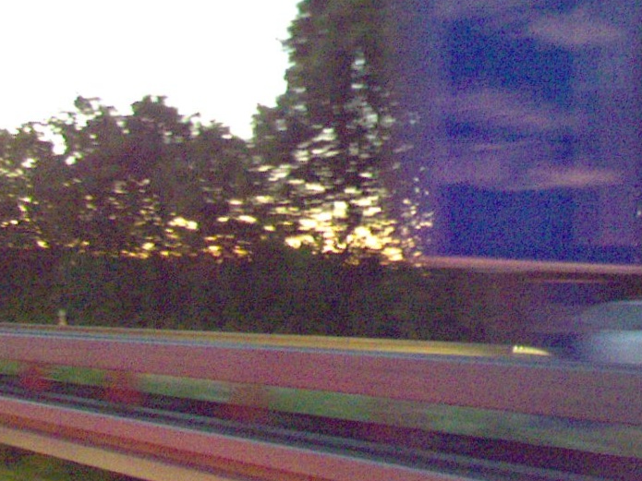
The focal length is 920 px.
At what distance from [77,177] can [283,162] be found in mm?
14806

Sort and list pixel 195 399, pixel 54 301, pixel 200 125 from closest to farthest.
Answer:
pixel 195 399, pixel 200 125, pixel 54 301

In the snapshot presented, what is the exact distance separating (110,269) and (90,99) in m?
6.84

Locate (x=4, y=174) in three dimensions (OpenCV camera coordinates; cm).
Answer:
(-1486, -303, 4789)

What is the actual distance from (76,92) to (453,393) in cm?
2614

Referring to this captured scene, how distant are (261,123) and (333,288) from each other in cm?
569

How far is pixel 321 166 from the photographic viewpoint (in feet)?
84.8

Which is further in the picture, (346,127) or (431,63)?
(346,127)

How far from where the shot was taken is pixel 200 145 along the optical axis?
101ft

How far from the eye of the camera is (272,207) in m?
31.7

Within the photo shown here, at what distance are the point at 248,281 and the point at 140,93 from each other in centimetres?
1132

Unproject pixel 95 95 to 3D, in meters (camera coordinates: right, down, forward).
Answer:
(-8.81, -5.65, 39.41)

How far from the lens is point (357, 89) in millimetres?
24047

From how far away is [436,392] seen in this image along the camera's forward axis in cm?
1671

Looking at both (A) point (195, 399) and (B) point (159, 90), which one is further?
(B) point (159, 90)

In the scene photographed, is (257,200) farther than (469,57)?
Yes

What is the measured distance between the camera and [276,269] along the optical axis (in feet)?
97.2

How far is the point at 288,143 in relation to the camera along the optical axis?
2614 centimetres

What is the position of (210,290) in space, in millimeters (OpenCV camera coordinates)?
(-3673, 1693, 32845)

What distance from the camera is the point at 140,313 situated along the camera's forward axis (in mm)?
37331

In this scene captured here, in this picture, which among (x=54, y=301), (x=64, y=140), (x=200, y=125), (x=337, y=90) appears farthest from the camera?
(x=54, y=301)

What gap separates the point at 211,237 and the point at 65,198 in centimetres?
1085

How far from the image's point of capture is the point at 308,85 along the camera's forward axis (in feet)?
81.7
